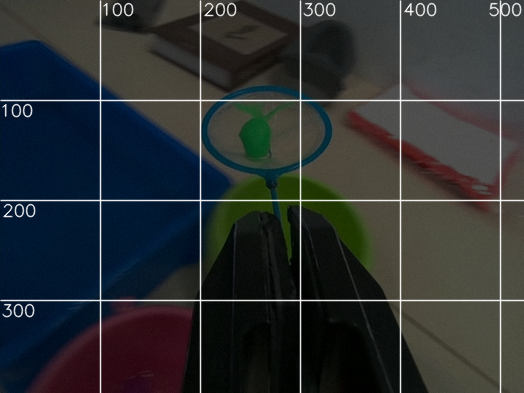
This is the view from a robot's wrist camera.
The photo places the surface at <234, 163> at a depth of 16.6 cm.
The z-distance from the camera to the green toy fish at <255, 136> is 17.4 cm.
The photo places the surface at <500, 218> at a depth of 38.8 cm.
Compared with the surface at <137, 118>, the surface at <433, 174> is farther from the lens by 13.1 cm.
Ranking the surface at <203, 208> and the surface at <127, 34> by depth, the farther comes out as the surface at <127, 34>.
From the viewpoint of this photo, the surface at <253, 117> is 18.3 cm away.
